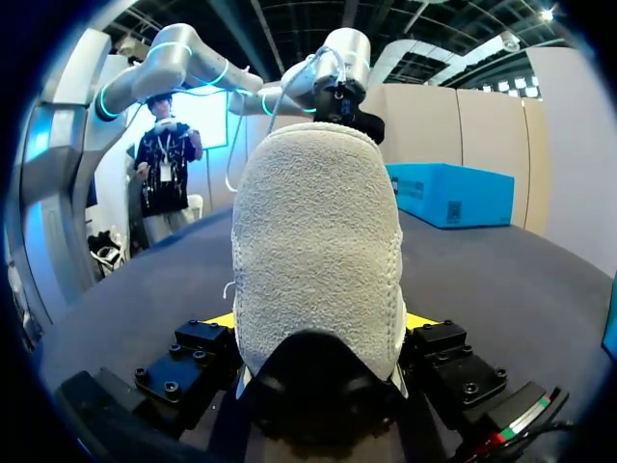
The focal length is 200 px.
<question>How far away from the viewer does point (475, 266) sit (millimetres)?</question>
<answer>217 millimetres</answer>
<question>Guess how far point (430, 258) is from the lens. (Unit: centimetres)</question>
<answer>25.7 centimetres</answer>
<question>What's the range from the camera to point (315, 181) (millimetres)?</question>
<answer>70 millimetres</answer>
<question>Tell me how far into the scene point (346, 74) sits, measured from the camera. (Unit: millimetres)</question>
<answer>237 millimetres</answer>
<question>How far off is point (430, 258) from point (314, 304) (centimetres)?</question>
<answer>24.8 centimetres</answer>
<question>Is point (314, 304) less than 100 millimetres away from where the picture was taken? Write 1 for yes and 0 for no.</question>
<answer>1</answer>
